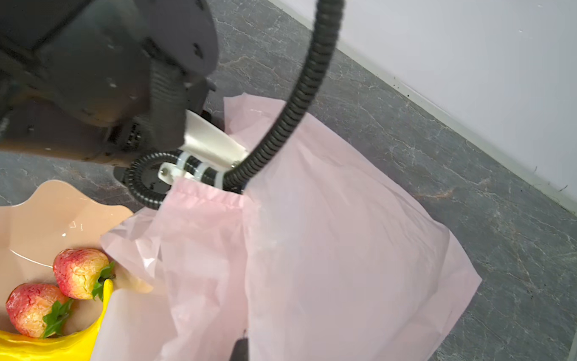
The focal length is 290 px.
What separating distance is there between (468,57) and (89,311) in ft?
1.97

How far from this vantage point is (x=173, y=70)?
3.71 inches

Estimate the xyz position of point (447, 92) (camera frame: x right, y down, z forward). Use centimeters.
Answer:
(24.7, -12.9, 51.0)

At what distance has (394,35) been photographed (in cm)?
50.0

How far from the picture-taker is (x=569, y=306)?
44.9 centimetres

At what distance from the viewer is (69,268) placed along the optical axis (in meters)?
0.27

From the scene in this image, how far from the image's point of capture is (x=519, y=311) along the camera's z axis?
43.1 centimetres

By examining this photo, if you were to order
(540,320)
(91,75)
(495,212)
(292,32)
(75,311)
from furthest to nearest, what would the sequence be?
(292,32) > (495,212) > (540,320) > (75,311) > (91,75)

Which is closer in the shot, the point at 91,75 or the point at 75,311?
the point at 91,75

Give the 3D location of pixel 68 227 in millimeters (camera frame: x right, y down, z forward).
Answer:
(-264, 52, 302)

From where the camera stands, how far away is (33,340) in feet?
0.79

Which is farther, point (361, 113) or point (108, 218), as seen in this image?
point (361, 113)

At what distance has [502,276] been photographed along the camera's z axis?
44.5 centimetres

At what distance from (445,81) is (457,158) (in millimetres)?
115

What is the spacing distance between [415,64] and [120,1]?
51.3cm

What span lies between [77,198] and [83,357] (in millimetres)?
157

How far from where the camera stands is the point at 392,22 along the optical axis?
1.605 feet

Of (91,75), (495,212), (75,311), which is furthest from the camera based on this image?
(495,212)

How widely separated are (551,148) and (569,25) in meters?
0.16

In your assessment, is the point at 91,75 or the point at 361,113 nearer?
the point at 91,75

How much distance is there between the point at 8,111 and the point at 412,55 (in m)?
0.53

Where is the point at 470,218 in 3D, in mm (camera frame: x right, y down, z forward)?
(265, 54, 471)

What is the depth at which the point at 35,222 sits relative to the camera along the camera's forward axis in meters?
0.29
